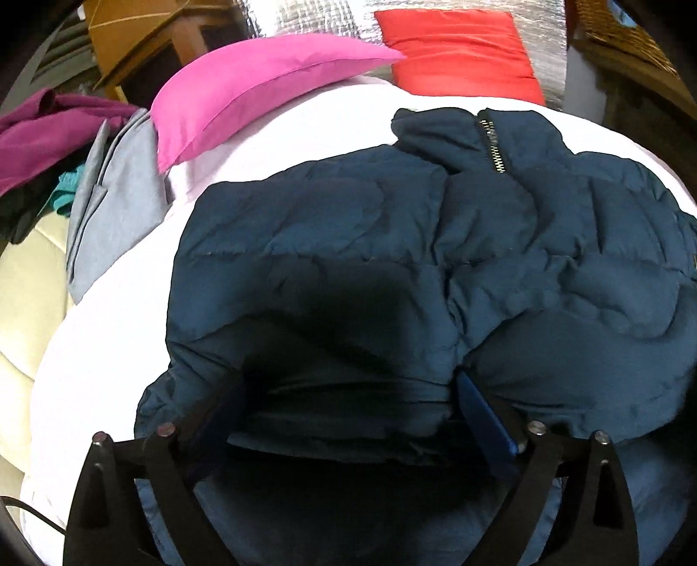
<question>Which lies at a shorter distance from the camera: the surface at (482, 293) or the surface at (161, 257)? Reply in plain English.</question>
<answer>I'd say the surface at (482, 293).</answer>
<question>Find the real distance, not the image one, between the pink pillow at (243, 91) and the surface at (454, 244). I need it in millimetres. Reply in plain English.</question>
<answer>Roughly 340 mm in a straight line.</answer>
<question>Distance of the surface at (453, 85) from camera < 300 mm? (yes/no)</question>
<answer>No</answer>
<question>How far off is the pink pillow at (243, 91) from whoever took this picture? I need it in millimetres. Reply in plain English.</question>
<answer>I'd say 256 mm.</answer>
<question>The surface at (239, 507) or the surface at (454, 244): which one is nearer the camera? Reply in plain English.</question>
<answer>Going with the surface at (239, 507).</answer>
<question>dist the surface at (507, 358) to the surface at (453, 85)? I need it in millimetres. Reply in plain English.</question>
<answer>About 609 mm apart.</answer>
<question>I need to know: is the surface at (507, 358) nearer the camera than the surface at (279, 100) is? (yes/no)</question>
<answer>Yes</answer>
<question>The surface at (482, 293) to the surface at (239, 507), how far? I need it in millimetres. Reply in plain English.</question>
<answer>It comes to 148 mm.</answer>
